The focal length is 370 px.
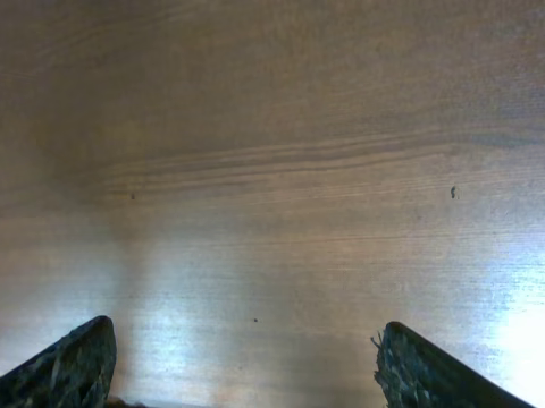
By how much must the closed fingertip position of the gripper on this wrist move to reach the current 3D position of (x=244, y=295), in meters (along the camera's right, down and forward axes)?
(-0.027, 0.070, 0.328)

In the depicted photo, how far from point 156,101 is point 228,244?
176mm

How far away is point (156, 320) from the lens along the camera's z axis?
474 mm

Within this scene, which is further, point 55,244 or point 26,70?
point 55,244

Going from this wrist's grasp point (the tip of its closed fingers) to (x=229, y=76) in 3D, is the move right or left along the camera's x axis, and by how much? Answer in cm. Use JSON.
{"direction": "left", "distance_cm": 3.7}

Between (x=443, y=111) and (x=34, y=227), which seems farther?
(x=34, y=227)

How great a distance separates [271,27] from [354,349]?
1.105ft

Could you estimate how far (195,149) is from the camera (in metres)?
0.39

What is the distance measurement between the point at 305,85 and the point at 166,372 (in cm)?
41.0

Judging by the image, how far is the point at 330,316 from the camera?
39.8cm

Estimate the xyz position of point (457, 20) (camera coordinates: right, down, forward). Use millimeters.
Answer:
(146, -145, 298)

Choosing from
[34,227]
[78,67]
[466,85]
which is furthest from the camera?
[34,227]

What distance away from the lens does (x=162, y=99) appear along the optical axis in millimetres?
389

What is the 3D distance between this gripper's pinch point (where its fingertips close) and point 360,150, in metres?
0.28

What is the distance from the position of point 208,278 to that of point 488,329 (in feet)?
0.95

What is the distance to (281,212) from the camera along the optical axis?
0.38m

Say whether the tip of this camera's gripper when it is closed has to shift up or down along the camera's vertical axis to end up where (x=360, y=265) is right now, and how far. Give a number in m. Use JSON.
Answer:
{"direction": "down", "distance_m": 0.027}

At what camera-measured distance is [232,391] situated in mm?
467

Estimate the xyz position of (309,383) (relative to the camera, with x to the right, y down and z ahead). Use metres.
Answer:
(0.042, 0.208, 0.429)

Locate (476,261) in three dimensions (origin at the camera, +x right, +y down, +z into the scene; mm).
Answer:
(183, 52, 341)

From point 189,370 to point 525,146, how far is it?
446mm

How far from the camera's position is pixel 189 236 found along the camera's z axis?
42.4 centimetres

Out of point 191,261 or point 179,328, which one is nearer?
point 191,261

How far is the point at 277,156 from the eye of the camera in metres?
0.37

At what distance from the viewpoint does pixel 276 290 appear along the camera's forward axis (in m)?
0.41

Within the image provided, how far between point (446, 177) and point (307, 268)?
0.523 feet

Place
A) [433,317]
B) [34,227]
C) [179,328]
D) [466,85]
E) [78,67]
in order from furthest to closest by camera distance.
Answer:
[34,227] → [179,328] → [78,67] → [433,317] → [466,85]
